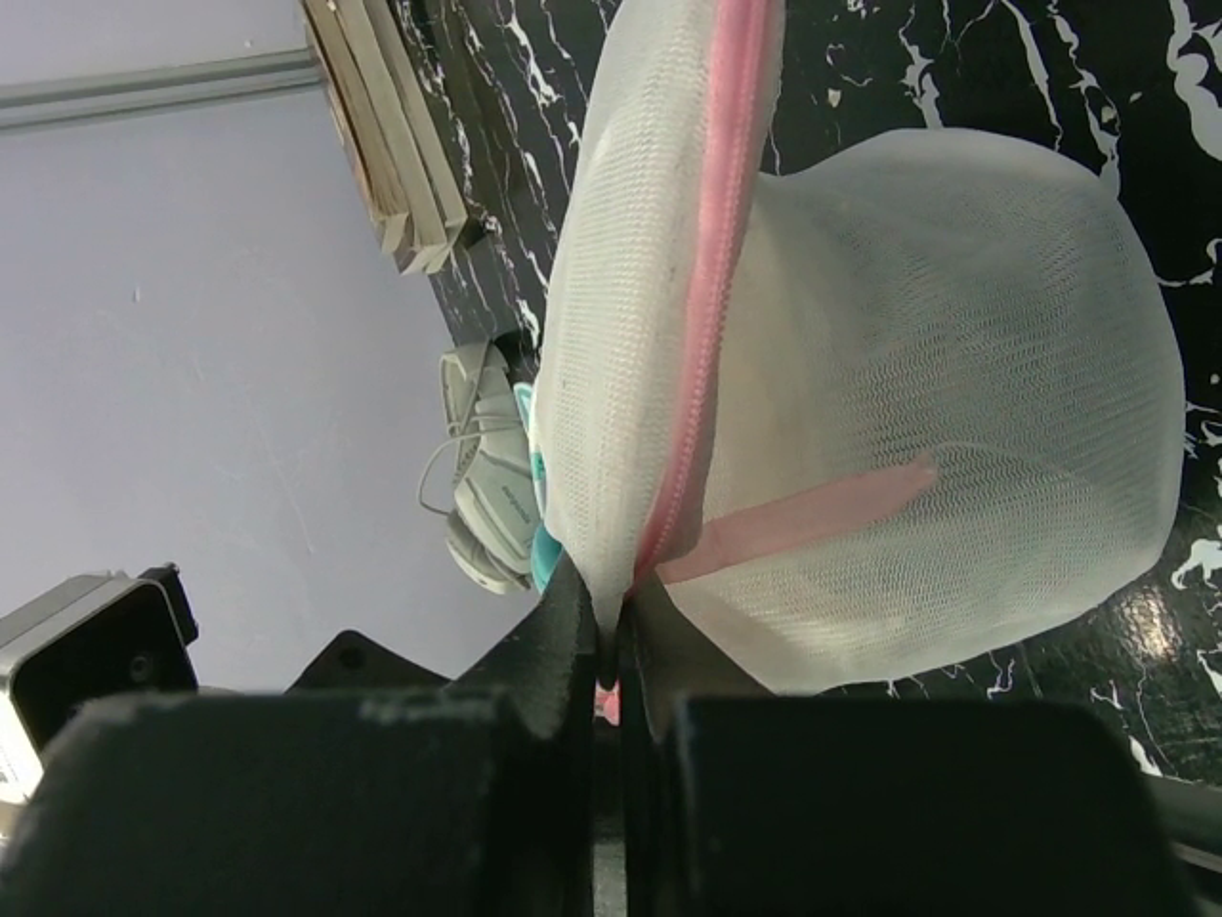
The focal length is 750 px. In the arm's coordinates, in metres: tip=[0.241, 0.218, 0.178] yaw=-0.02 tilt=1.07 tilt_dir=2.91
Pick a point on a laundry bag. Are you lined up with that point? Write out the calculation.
Laundry bag: pixel (860, 400)
Going straight down, the gripper lands at: (1116, 351)
Gap right in the picture: about 0.007 m, ignoring height (the point only appears left of the landing spot because of the viewpoint)
Gap up in the picture: about 0.024 m, ignoring height (the point only appears below the landing spot because of the viewpoint)
Picture right, in the arm's axes = (cos(yaw), sin(yaw)) = (cos(-0.02), sin(-0.02)) = (1.000, -0.020)
Picture up, in the arm's axes = (-sin(yaw), cos(yaw)) = (0.020, 1.000)
Move = gap right * picture right + gap up * picture up = 0.007 * (1.000, -0.020) + 0.024 * (0.020, 1.000) = (0.007, 0.024) m
New position = tip + move = (0.241, 0.218) + (0.007, 0.024) = (0.248, 0.242) m
Length of the move = sqrt(0.007^2 + 0.024^2) = 0.025 m
Lined up (within 0.02 m)? 0.025 >= 0.02, so no
